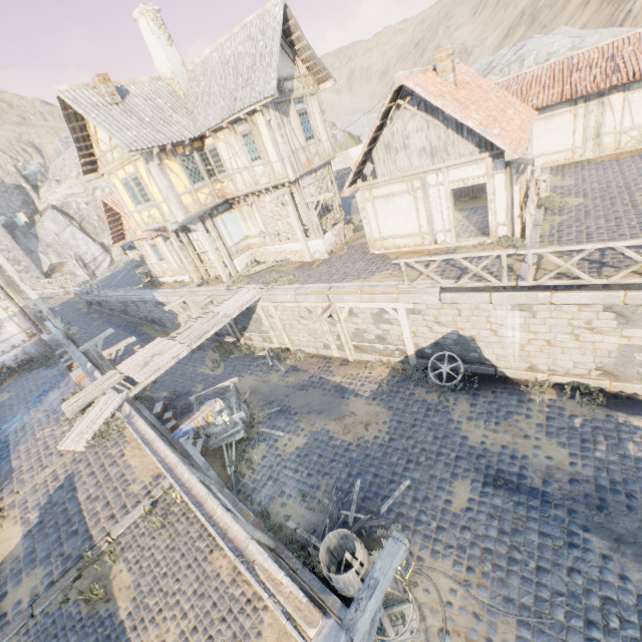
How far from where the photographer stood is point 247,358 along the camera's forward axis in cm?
1709

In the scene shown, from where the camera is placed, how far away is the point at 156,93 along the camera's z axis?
1513 centimetres

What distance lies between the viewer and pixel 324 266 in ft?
50.7

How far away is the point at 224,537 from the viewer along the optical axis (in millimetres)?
5699

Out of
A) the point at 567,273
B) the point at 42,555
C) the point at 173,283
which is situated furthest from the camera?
the point at 173,283

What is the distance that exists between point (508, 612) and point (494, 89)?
1762cm

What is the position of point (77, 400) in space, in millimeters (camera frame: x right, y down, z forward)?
(-8632, 2830, 11391)

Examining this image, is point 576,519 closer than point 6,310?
Yes

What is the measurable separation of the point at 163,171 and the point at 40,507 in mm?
12711

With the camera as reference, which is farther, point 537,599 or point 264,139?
point 264,139

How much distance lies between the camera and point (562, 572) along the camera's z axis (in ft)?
21.0

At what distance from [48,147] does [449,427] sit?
9571 cm

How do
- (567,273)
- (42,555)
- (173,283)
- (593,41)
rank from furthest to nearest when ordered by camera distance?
(593,41), (173,283), (567,273), (42,555)

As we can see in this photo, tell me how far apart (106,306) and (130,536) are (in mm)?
25128

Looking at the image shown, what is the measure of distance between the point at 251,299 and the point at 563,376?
11824 mm

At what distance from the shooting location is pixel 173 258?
20.7 m

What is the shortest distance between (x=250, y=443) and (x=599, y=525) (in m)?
9.96

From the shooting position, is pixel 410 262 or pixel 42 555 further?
pixel 410 262

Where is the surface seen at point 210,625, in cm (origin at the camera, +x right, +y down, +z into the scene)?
(-163, 448, 472)

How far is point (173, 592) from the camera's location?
17.3 feet

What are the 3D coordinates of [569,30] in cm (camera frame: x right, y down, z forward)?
(2149, -2513, 2778)

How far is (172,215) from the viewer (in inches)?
586

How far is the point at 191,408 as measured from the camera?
49.1 feet
